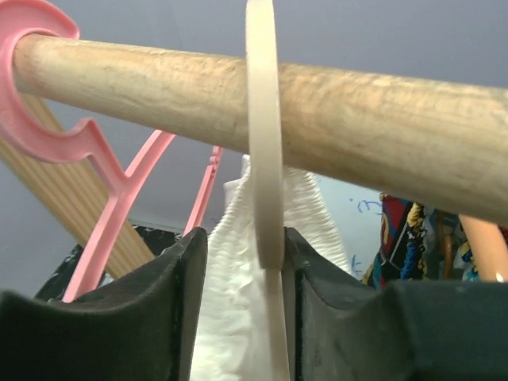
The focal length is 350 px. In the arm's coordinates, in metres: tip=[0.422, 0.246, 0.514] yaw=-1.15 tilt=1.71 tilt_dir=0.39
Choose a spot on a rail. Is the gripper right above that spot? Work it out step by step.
Rail: at (416, 111)
Spot straight below the gripper: (242, 234)
Gap right in the picture ≈ 0.054 m
Gap up in the picture ≈ -0.037 m (measured parallel to the ground, though from here the point appears above the landing spot)
Picture right, in the arm's axes = (cos(yaw), sin(yaw)) = (cos(-1.15), sin(-1.15)) = (0.408, -0.913)
Picture up, in the arm's axes = (-sin(yaw), cos(yaw)) = (0.913, 0.408)
Move = gap right * picture right + gap up * picture up = 0.054 * (0.408, -0.913) + (-0.037) * (0.913, 0.408) = (-0.012, -0.064) m
Target = tip + move = (0.422, 0.246) + (-0.012, -0.064) = (0.410, 0.182) m
Distance to move = sqrt((-0.012)^2 + (-0.064)^2) = 0.065 m
Lined up (within 0.02 m)? 0.065 >= 0.02, so no
